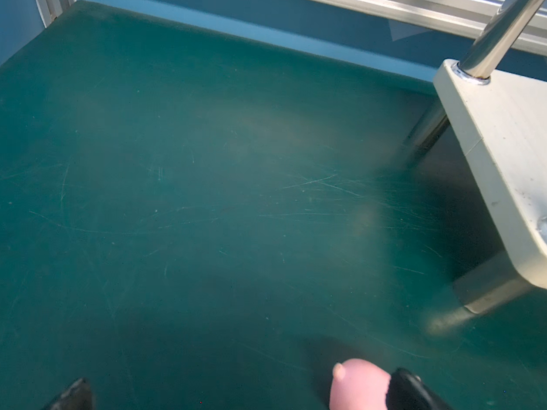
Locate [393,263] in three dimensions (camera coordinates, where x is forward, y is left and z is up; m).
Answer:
(0.216, -0.082, -0.040)

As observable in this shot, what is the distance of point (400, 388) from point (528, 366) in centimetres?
16.8

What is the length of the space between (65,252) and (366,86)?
0.347 m

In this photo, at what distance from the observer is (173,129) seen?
0.803ft

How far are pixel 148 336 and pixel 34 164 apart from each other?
5.74 inches

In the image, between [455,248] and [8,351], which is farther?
[455,248]

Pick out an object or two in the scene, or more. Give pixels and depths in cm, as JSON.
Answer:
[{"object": "pink pig", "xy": [359, 401], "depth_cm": 13.3}]

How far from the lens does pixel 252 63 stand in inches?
13.49

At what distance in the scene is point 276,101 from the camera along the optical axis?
0.306m

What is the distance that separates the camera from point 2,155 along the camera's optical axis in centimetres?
18.7

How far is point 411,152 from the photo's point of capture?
0.305m

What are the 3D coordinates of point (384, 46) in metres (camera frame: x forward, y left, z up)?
(0.377, -0.128, 0.174)

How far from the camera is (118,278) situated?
0.520 feet

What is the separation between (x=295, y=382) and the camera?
0.152 meters

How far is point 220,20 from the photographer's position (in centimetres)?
35.8

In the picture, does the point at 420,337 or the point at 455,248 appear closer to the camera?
the point at 420,337

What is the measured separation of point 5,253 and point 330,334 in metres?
0.194

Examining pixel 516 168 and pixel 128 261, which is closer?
pixel 128 261
